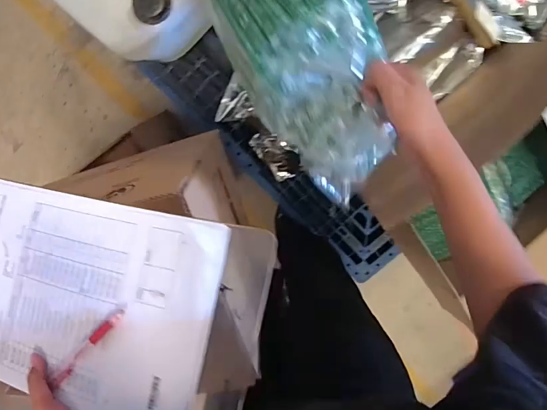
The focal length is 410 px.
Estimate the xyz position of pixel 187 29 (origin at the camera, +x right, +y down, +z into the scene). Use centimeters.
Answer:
(-15.1, -32.0, 68.9)

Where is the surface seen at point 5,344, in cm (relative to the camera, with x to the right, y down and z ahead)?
(-27.4, 15.1, 34.5)

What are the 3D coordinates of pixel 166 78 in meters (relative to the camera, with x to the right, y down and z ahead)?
(-0.283, -0.339, 1.037)

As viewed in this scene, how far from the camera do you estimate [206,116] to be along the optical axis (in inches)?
40.75

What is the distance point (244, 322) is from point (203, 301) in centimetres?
23.5

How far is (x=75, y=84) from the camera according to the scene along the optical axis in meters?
1.134

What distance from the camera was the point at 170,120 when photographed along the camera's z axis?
44.46 inches

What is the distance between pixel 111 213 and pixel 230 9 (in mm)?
229

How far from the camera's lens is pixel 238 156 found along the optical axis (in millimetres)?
1066

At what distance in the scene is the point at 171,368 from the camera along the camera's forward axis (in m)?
0.346

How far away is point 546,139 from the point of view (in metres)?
0.722

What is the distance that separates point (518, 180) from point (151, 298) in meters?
0.767

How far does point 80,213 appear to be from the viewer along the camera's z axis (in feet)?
1.271

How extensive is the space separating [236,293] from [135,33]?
43.8cm

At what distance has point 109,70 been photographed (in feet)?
3.657

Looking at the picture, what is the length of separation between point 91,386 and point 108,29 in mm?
532

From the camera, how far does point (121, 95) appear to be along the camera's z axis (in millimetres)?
1129
